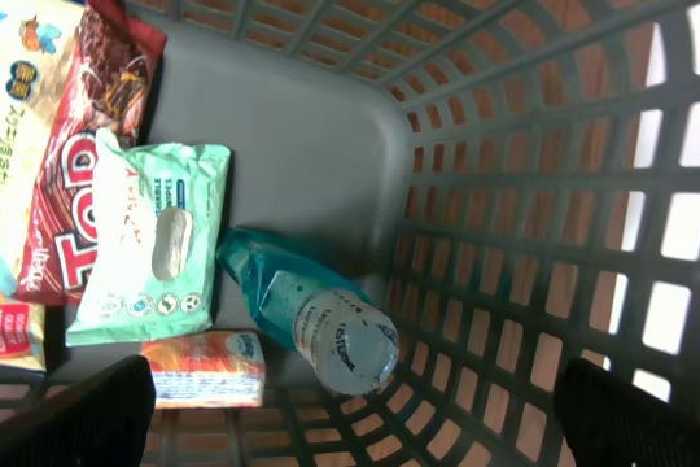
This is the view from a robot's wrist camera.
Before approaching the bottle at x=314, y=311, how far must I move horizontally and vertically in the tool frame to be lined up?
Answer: 0.5 in left and 1.0 in down
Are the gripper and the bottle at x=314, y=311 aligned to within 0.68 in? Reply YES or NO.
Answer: NO
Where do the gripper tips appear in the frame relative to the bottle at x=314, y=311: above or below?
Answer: below
